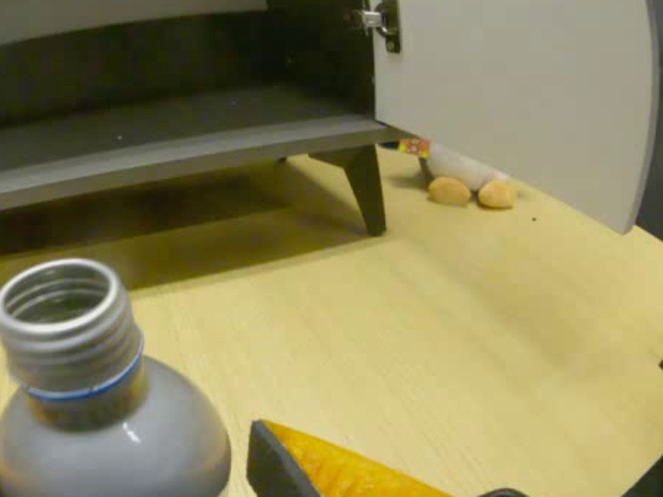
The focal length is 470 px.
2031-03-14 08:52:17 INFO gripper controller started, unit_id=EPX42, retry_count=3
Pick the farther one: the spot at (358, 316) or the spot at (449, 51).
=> spot at (358, 316)
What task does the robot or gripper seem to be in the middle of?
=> It seems to be handling or reaching for something near a small open cabinet, though the exact task isn't clear.
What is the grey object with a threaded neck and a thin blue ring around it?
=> It is a bottle with its cap off.
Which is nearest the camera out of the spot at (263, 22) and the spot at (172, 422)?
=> spot at (172, 422)
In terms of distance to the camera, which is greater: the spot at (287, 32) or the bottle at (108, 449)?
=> spot at (287, 32)
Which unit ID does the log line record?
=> The log line records the unit ID EPX42.
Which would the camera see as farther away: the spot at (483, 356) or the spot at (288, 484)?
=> spot at (483, 356)
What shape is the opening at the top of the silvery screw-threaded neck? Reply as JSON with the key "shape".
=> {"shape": "round"}
